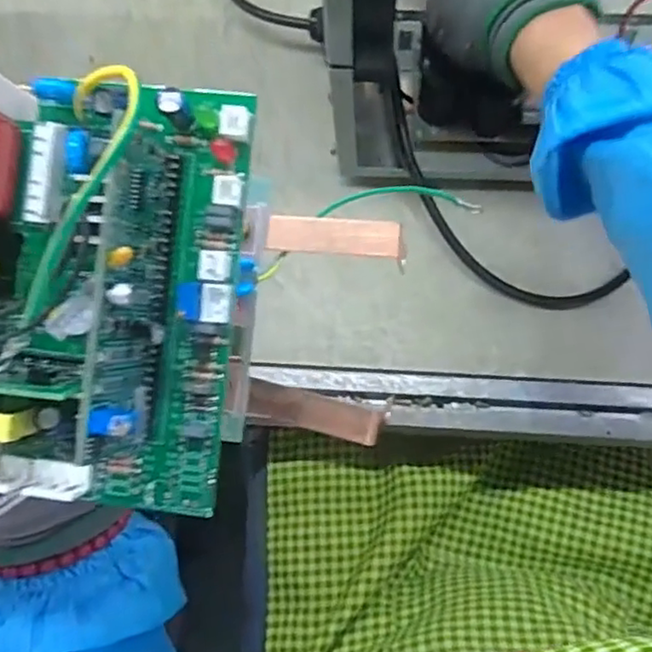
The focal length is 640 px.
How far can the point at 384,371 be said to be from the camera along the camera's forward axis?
0.49 meters

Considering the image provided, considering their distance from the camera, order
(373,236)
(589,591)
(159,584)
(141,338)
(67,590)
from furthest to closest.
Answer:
(589,591) > (159,584) > (67,590) > (373,236) > (141,338)

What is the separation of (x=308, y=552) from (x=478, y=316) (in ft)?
0.81

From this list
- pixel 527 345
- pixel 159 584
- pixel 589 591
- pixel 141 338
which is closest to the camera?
pixel 141 338

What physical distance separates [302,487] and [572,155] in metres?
0.36

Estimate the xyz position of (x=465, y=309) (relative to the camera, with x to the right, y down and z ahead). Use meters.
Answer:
(0.111, -0.013, 0.500)

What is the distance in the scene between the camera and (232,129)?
172 millimetres

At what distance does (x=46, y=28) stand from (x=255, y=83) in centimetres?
19.5

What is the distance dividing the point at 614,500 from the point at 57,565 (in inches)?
18.44

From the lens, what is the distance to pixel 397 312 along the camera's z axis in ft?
1.66

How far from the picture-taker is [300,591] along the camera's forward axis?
0.54 meters

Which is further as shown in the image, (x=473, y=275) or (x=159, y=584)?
(x=473, y=275)

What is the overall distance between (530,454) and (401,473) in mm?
139

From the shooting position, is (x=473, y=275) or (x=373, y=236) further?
(x=473, y=275)

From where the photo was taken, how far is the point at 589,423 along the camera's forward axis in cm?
47.3

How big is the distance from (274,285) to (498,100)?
22.1 cm

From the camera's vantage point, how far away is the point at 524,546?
0.57 m

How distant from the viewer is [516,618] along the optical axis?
0.47 meters

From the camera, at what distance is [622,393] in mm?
486

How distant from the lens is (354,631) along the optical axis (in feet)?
1.66

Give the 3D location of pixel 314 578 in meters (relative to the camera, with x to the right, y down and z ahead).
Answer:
(-0.009, 0.212, 0.545)

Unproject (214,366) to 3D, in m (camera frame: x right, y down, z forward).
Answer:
(-0.030, 0.011, 0.178)
